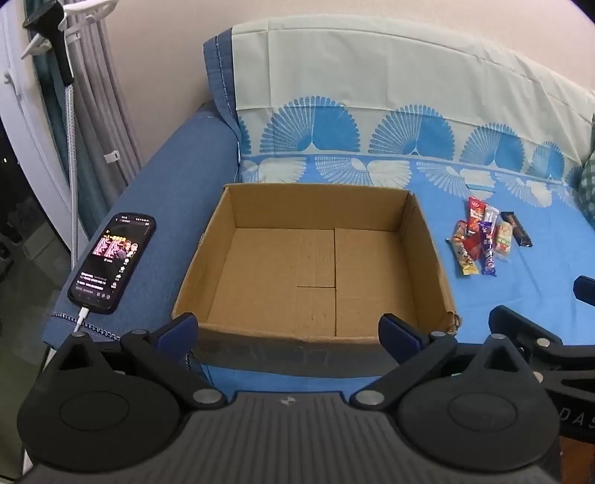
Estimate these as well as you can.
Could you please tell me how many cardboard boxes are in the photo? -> There is one cardboard box in the photo.
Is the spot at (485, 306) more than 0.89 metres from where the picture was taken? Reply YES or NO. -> NO
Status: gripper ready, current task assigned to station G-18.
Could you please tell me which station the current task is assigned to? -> The current task is assigned to station G-18.
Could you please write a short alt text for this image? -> An empty open cardboard box sits on a blue-covered sofa, with a lit phone on one side and a small pile of wrapped snacks on the other.
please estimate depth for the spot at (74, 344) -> ~0.070 metres
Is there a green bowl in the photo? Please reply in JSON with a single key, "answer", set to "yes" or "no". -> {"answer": "no"}
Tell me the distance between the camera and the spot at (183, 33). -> ~0.649 metres
